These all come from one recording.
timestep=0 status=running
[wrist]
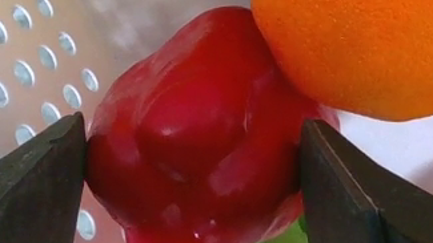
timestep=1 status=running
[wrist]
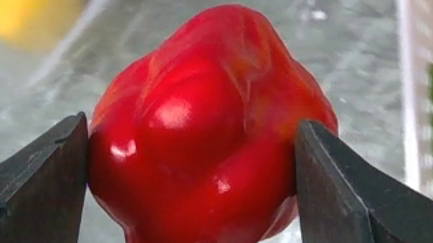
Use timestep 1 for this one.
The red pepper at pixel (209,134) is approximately 0.064 m in width.
